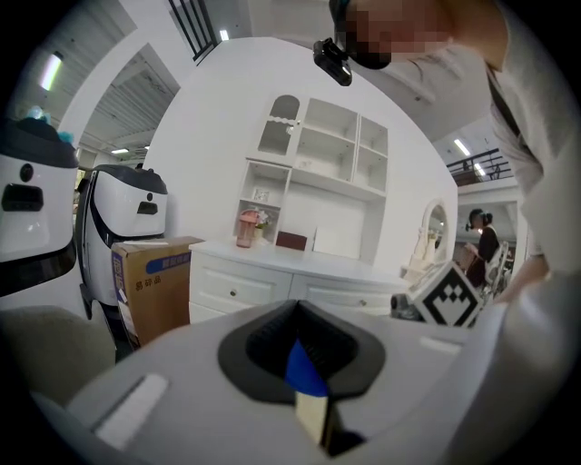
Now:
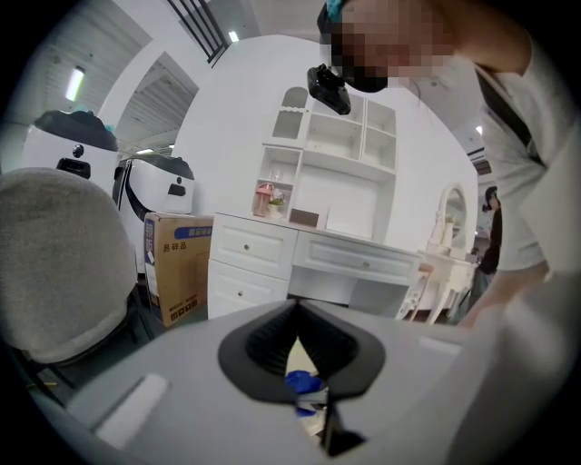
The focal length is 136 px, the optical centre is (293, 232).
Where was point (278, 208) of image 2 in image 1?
[264, 232]
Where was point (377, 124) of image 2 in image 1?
[368, 142]
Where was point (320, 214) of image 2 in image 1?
[309, 237]
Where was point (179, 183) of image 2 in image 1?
[150, 200]
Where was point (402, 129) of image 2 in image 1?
[391, 146]
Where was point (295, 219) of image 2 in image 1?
[282, 242]
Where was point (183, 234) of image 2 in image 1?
[156, 267]
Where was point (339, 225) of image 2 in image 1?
[326, 246]
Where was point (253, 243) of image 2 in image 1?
[241, 289]
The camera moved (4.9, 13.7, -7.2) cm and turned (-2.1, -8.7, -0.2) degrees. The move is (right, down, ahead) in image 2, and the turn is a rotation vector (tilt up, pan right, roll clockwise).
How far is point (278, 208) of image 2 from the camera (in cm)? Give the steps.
Match in image 1: (264, 232)
Lens distortion: small
Corrected for the turn = (264, 232) rotated by (2.1, 8.7, 0.2) degrees = (285, 227)
Disparity in y = 227 − 208 = 19 px
Pixels from centre = 227 − 232 = -5 px
Depth = (focal length × move down − pixels from centre × move ahead) / disparity = (136 × 13.7 − (-5) × (-7.2)) / 19 = (1863.2 − 36) / 19 = 1827.2 / 19 = 96.2 cm
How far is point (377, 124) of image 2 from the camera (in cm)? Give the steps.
Match in image 1: (368, 142)
Lens distortion: too large to triangulate
Depth by eye ≈ 101.1 cm
